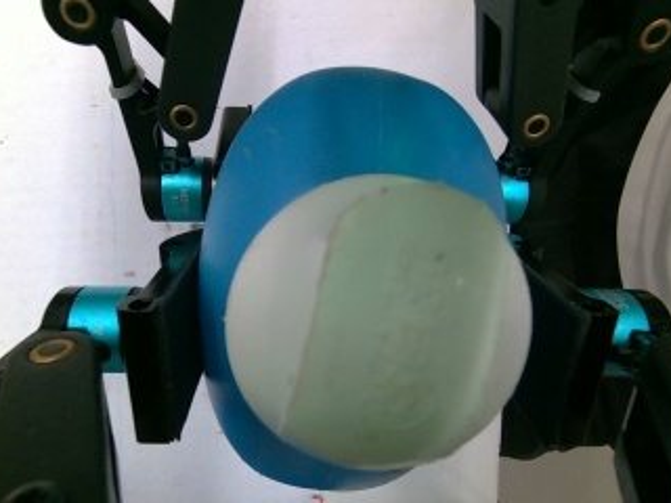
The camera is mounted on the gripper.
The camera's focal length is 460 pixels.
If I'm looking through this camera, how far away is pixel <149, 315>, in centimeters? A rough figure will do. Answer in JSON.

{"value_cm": 7}

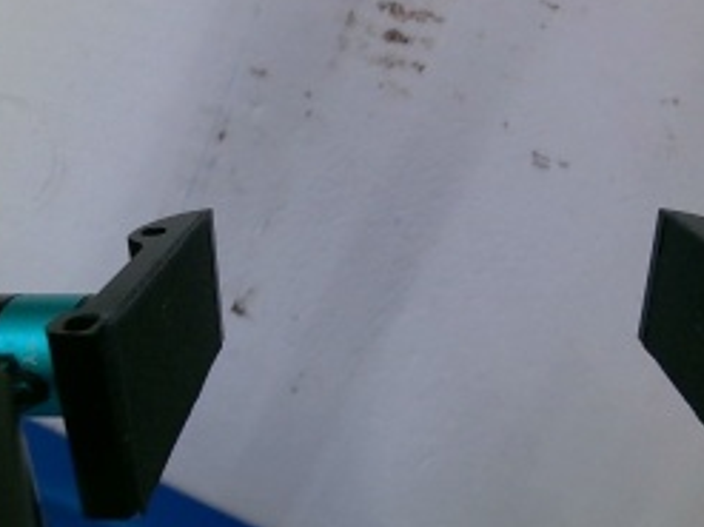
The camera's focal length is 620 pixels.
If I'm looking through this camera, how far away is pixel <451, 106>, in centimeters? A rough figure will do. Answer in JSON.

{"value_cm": 26}

